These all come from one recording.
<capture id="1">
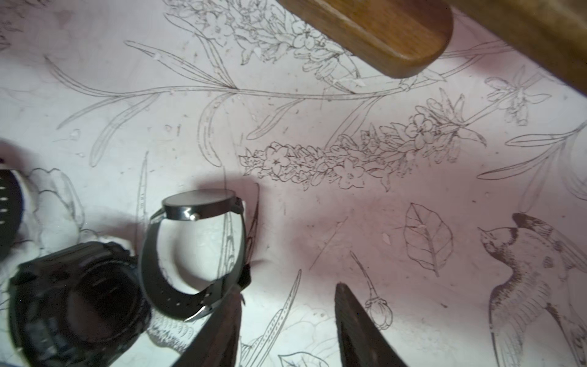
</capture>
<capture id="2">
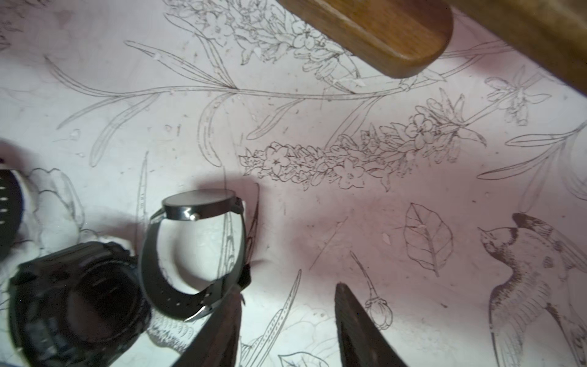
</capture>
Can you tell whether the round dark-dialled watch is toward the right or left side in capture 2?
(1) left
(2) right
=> (1) left
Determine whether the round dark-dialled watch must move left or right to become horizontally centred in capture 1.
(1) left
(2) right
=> (2) right
